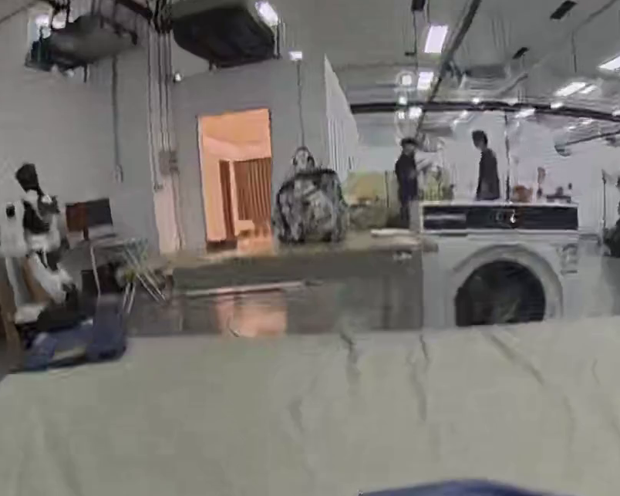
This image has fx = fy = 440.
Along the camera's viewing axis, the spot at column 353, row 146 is 790 centimetres out.
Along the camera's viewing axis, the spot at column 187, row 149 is 672 centimetres out.
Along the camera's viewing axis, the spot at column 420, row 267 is 150 centimetres out.
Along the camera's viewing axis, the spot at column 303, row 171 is 155 centimetres out.
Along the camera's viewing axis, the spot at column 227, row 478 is 45 centimetres out.
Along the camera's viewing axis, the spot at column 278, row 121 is 651 centimetres out.
